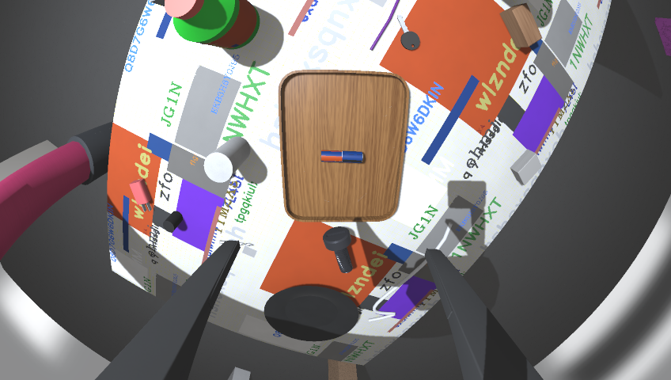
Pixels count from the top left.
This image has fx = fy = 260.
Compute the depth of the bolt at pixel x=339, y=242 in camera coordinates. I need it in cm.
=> approx. 33.3 cm
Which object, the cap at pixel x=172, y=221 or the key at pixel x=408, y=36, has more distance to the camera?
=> the cap
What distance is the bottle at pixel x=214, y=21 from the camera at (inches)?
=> approx. 6.5 in
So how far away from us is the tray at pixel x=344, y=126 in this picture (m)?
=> approx. 0.304 m
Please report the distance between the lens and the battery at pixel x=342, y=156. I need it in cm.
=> approx. 30.5 cm
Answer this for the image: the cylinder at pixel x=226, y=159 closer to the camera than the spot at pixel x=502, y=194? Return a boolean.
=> true
